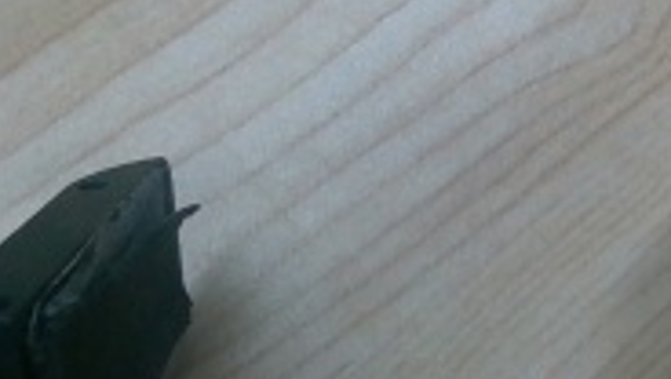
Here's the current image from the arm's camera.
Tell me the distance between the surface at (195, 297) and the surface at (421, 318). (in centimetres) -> My estimate is 3.0 centimetres.
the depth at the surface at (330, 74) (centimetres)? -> Roughly 11.9 centimetres.
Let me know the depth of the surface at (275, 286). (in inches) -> Close to 4.2 inches.
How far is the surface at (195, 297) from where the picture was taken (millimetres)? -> 107 millimetres from the camera.
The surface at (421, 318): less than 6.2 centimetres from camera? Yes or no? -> No
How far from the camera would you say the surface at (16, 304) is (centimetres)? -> Somewhere near 6.5 centimetres.
